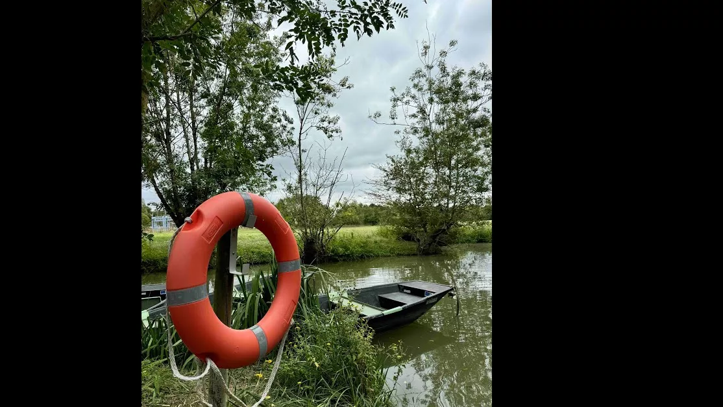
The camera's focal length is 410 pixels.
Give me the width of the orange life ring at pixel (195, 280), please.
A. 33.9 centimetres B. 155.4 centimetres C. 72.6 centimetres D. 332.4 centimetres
C
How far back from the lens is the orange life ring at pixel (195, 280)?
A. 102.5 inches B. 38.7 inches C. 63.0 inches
C
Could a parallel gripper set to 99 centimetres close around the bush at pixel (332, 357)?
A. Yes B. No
A
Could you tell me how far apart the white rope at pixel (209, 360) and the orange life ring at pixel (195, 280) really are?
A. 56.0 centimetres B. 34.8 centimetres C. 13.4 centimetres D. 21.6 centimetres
B
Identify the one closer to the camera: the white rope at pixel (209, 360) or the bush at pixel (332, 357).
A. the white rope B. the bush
A
